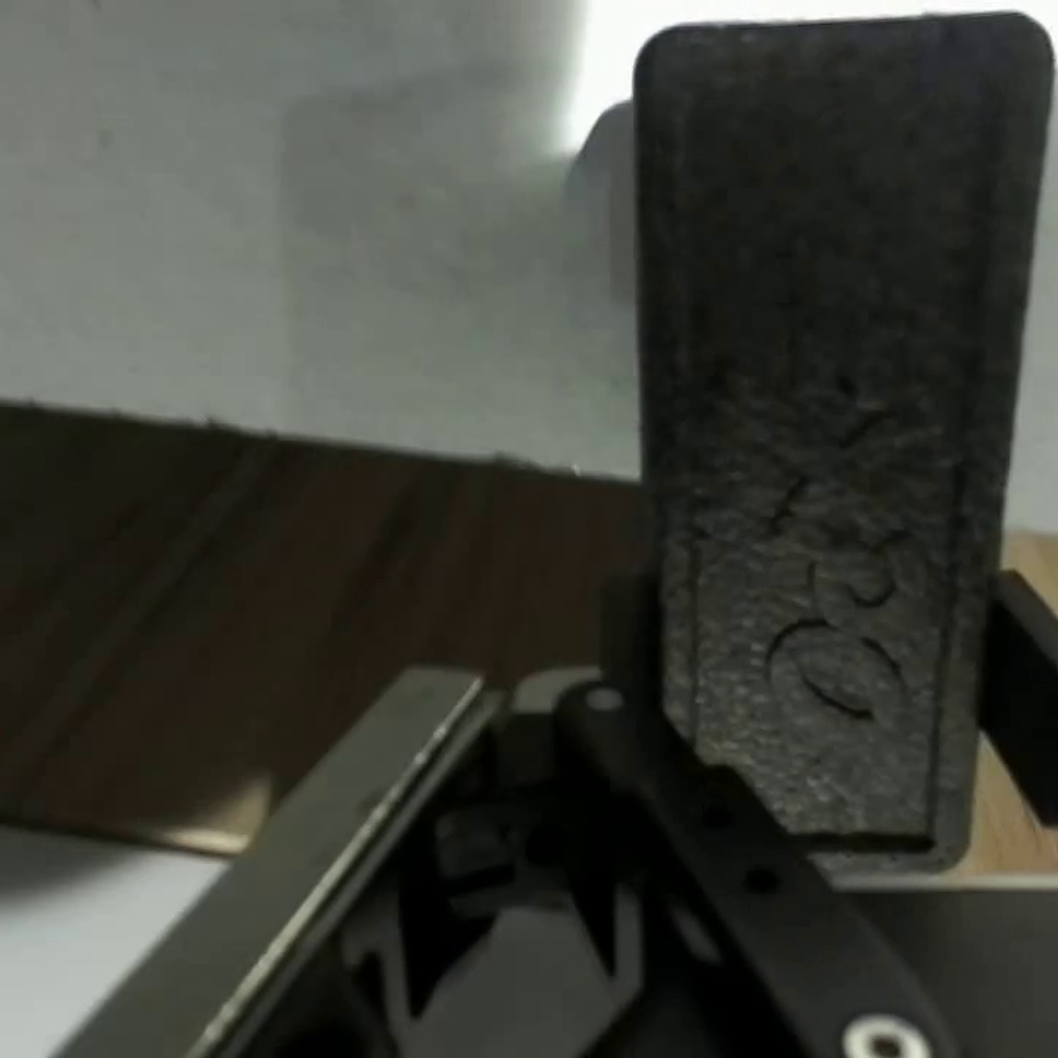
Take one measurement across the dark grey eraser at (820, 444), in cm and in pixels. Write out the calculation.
True size ≈ 4.9 cm
Opposite edges: (640, 447), (1009, 442)
Size in the image = √((1009 - 640)² + (447 - 442)²) = 369 px
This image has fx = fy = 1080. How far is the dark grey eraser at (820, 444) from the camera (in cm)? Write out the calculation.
Distance = focal length · true size / size in the image = 1080 · 4.9 / 369 = 14.3 cm
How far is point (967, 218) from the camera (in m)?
0.132
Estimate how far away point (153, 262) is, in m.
0.205
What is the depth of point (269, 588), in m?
0.458
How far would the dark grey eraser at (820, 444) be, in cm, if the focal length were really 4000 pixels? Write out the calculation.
Distance = focal length · true size / size in the image = 4000 · 4.9 / 369 = 53.1 cm
